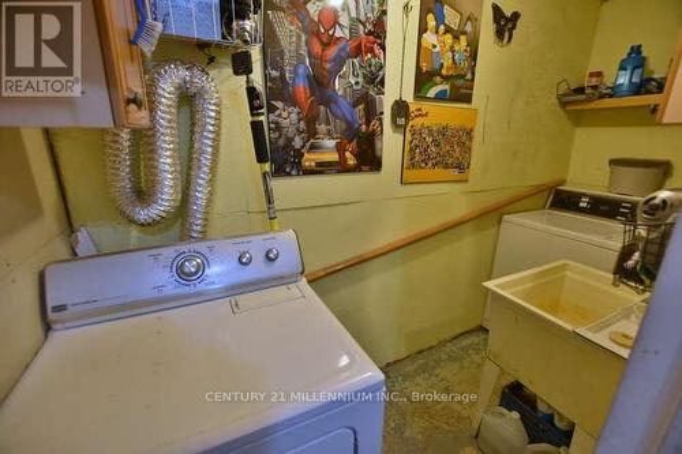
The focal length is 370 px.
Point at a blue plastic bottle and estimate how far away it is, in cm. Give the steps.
Location: (629, 72)
Opposite edges: (622, 96), (639, 44)
Span in pixels = sqrt((639 - 622)^2 + (96 - 44)^2) = 55 px
Real span ≈ 24.0 cm
Distance = focal length * real span / span in pixels = 370 * 24.0 / 55 = 161.5 cm
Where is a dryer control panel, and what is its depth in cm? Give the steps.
Location: (167, 277)
Opposite edges: (47, 299), (300, 255)
Span in pixels = sqrt((300 - 47)^2 + (299 - 255)^2) = 257 px
Real span ≈ 66.5 cm
Distance = focal length * real span / span in pixels = 370 * 66.5 / 257 = 95.7 cm
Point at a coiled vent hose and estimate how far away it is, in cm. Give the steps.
Location: (162, 156)
Opposite edges: (150, 224), (188, 63)
Span in pixels = sqrt((188 - 150)^2 + (224 - 63)^2) = 165 px
Real span ≈ 46.9 cm
Distance = focal length * real span / span in pixels = 370 * 46.9 / 165 = 105.2 cm
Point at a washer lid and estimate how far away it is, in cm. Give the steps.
Location: (572, 227)
Opposite edges: (505, 216), (622, 237)
Span in pixels = sqrt((622 - 505)^2 + (237 - 216)^2) = 119 px
Real span ≈ 54.0 cm
Distance = focal length * real span / span in pixels = 370 * 54.0 / 119 = 167.9 cm
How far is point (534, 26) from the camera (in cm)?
164.9
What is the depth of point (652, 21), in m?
1.660
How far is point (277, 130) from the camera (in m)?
1.241
